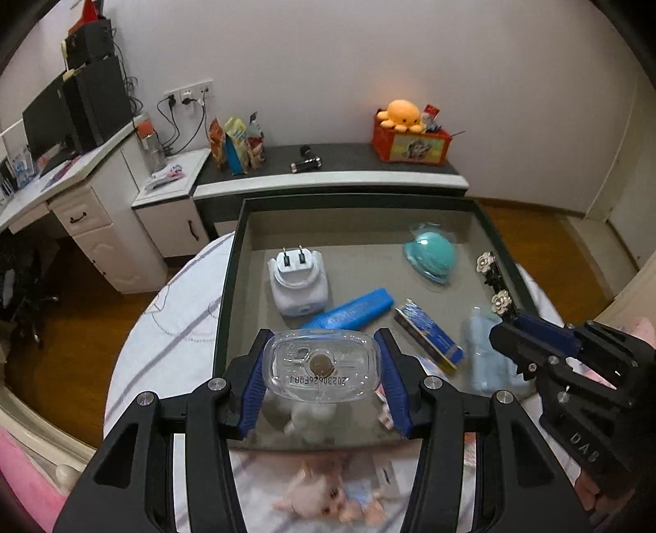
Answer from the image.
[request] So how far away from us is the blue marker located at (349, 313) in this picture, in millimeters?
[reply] 215mm
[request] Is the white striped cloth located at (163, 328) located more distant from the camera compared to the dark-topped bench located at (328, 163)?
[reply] No
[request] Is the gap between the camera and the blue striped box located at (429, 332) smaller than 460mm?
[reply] Yes
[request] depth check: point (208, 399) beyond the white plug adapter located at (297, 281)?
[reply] No
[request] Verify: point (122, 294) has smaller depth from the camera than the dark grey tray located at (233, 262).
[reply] No
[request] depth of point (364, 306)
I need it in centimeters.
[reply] 22.2cm
